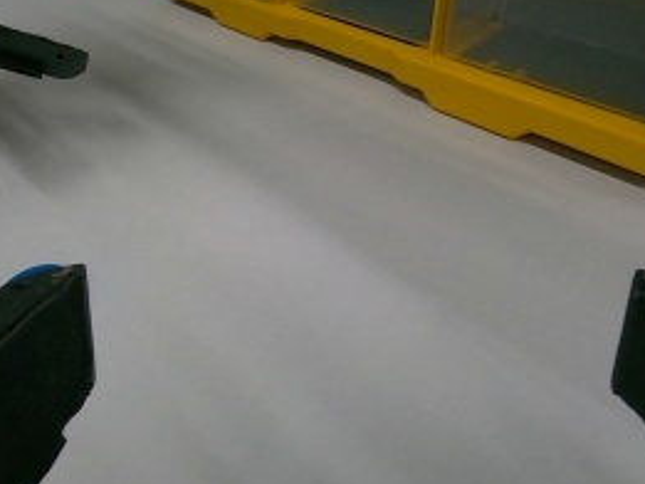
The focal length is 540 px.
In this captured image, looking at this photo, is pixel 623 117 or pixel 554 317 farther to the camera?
pixel 623 117

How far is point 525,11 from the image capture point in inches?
10.10

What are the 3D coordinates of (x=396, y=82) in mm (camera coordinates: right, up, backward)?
(44, 96, -325)

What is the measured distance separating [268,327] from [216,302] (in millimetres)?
24

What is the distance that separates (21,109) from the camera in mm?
315

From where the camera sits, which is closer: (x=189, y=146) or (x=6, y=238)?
(x=6, y=238)

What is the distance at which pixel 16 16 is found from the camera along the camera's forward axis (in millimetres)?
428

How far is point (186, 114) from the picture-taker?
30.5 cm

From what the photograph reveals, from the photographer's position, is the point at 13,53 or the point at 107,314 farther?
the point at 13,53

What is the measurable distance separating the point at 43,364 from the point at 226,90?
27.9cm

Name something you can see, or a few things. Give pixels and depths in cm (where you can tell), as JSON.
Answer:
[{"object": "organizer", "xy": [517, 30], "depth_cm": 26.3}, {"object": "disc", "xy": [33, 275]}]

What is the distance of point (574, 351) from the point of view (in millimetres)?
185

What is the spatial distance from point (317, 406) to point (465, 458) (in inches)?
1.84

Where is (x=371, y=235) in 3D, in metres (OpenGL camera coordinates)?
(0.021, 0.003, -0.229)

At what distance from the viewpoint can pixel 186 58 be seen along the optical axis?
0.358 meters

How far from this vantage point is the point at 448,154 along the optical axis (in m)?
0.270

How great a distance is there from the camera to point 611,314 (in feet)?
0.645

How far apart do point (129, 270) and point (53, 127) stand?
0.137m
